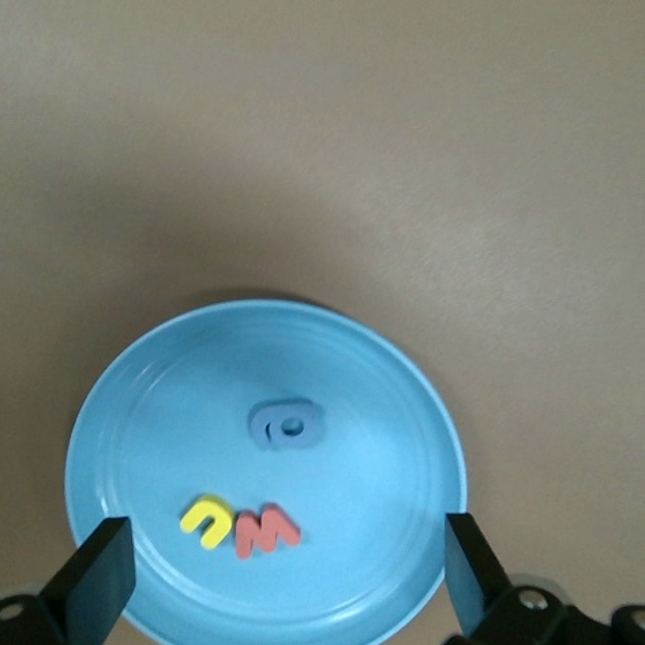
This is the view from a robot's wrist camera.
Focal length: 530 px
Q1. From the camera's view, does the yellow letter at (210, 513) sit left or right of the gripper?
A1. left

Q2. If the gripper stays put, must the red letter at (263, 531) move to the right to align with it?
A2. yes

Q3. The blue letter at (288, 426) doesn't move. Which direction in the frame, up or down, does the red letter at (263, 531) have to travel to reach it?
A3. up

Q4. How must the yellow letter at (210, 513) translate in the camera frame (left/right, up/down, forward/back) to arrive where the blue letter at (288, 426) is? In centimeters, please. Count left and up and forward as positive.
A4. (-4.1, +4.6, -0.5)

